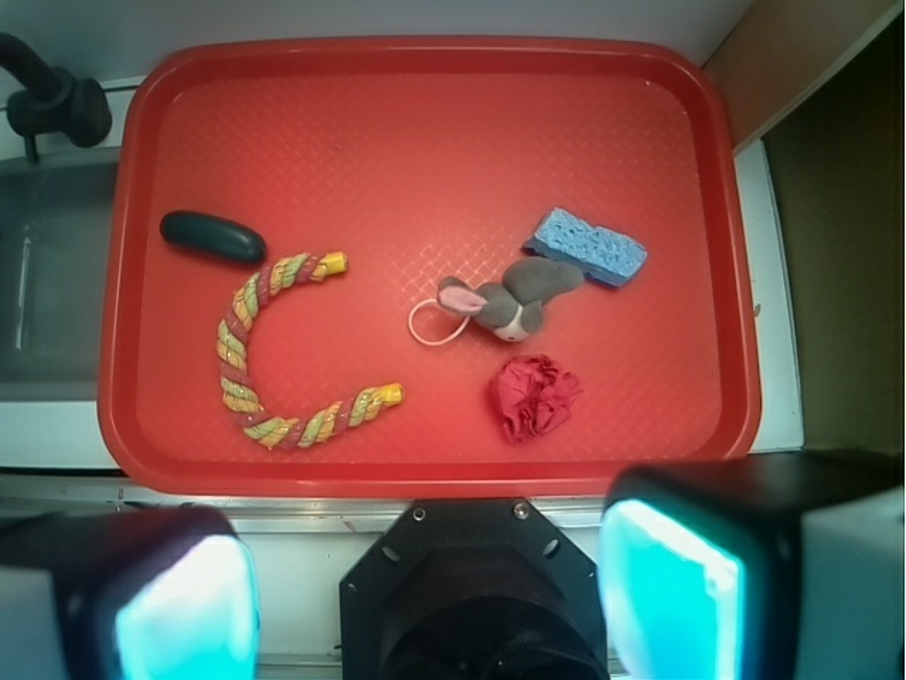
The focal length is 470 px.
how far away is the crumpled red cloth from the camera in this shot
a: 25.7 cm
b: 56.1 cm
a
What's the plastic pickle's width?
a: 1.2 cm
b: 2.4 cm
b
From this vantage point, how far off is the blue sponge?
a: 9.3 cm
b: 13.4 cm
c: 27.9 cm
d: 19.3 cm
c
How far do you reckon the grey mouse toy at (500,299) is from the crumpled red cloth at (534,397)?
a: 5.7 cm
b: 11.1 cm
a
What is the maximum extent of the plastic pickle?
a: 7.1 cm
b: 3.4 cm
a
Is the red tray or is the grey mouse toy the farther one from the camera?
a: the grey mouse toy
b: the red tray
b
